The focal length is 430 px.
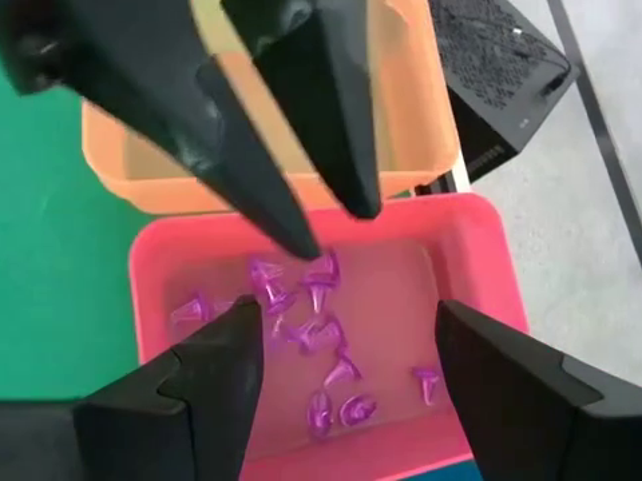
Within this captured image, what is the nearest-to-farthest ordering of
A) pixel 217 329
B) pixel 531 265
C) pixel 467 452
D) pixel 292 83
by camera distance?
pixel 217 329 < pixel 292 83 < pixel 467 452 < pixel 531 265

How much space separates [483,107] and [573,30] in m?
1.273

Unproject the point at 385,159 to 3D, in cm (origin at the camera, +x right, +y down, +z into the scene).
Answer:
(4.3, -5.4, 29.4)

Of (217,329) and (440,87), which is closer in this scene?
(217,329)

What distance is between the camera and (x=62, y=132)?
0.819ft

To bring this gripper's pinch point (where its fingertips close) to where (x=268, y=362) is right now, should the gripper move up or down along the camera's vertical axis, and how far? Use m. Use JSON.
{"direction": "down", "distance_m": 0.051}

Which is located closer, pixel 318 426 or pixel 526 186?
pixel 318 426

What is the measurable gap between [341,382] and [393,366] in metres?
0.035

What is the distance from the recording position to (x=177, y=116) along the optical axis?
0.085 metres

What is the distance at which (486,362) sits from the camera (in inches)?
3.19

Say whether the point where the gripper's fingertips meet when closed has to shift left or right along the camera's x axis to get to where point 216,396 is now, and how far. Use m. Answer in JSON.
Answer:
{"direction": "left", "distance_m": 0.025}

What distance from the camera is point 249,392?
3.53 inches

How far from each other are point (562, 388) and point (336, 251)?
0.704ft

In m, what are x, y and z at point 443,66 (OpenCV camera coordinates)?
(0.191, -0.274, 0.685)

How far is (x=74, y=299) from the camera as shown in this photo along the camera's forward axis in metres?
0.230

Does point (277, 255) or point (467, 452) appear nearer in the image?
point (467, 452)

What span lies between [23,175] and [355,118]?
216mm

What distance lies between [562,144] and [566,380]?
1680mm

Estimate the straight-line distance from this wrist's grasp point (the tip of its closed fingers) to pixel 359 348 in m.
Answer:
0.164

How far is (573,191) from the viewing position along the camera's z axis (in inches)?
57.67

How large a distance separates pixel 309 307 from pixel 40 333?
14.5 centimetres

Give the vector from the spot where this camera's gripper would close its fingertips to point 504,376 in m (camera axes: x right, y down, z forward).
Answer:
(0.024, 0.004, -0.034)

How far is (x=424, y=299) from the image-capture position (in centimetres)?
28.5

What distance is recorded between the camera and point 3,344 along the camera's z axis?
215mm

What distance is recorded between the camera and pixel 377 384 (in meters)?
0.263

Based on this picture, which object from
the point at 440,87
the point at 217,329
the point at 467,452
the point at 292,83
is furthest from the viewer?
the point at 440,87

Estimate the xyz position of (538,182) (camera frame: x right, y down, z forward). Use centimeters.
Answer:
(71.4, -19.1, 144.1)
